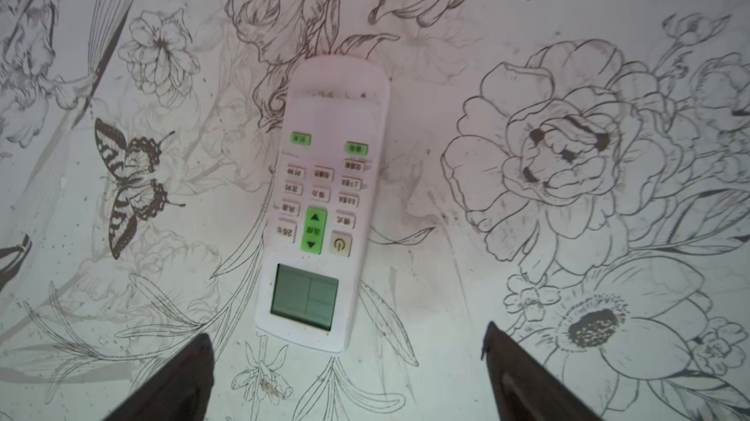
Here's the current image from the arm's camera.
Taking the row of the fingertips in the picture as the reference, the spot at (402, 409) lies below it.
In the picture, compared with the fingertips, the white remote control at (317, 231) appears higher.
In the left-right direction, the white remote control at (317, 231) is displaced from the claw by 1.5 centimetres left.
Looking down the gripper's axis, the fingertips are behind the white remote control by 6.8 centimetres.
